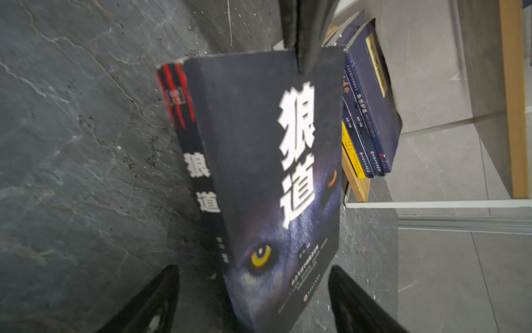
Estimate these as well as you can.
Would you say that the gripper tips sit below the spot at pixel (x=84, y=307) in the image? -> no
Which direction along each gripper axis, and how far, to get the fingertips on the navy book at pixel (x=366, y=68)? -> 0.153 m right; 0.086 m up; 0.230 m forward
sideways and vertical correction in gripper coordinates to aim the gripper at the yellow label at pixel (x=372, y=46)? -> 0.174 m right; 0.114 m up
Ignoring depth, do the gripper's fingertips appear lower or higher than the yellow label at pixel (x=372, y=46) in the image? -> lower
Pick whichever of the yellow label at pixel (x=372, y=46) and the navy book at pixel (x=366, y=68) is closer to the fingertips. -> the navy book
